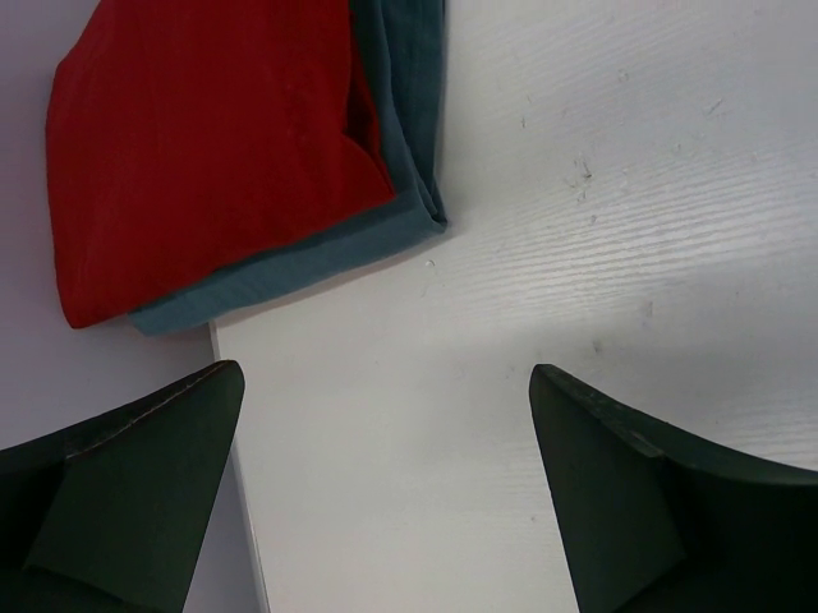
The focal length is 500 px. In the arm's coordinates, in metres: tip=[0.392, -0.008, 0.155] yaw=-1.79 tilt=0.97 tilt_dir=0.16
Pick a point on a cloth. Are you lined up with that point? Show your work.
Cloth: at (211, 128)
Spot straight below the gripper: (516, 344)
Offset right in the image ~ -0.126 m
Offset up in the image ~ 0.108 m
Image right, in the arm's axes = (cos(yaw), sin(yaw)) = (cos(-1.79), sin(-1.79)) = (-0.217, -0.976)
Image up, in the arm's axes = (-sin(yaw), cos(yaw)) = (0.976, -0.217)
Move = offset right * image right + offset up * image up = -0.126 * (-0.217, -0.976) + 0.108 * (0.976, -0.217) = (0.133, 0.100) m
Goal = tip + move = (0.392, -0.008) + (0.133, 0.100) = (0.525, 0.092) m
Distance to move = sqrt(0.133**2 + 0.100**2) = 0.166 m
Lined up (within 0.02 m)? 0.166 >= 0.02, so no
